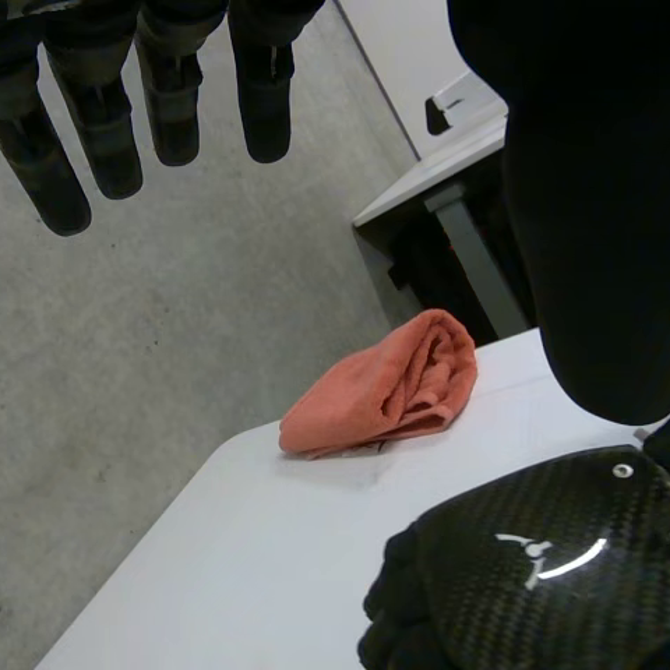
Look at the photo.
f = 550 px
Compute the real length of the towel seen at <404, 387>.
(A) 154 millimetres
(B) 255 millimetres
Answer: (B) 255 millimetres
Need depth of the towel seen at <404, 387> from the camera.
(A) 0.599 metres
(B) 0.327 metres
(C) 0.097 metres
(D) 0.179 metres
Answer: (A) 0.599 metres
